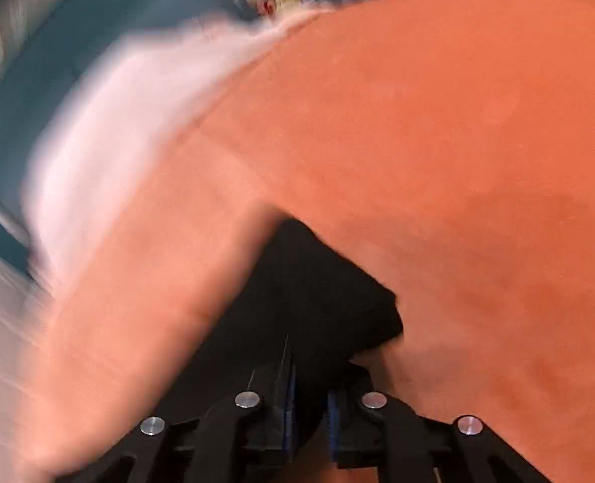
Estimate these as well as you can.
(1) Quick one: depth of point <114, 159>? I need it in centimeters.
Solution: 82.2 centimeters
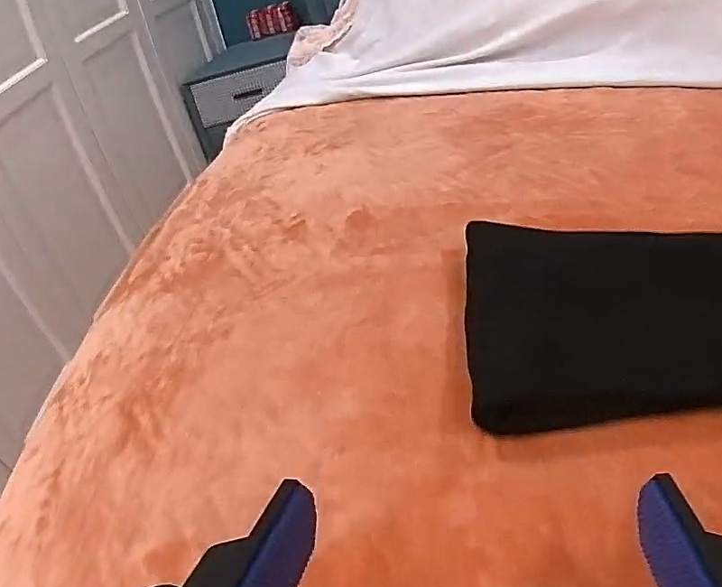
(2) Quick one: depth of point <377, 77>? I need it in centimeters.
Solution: 101.7 centimeters
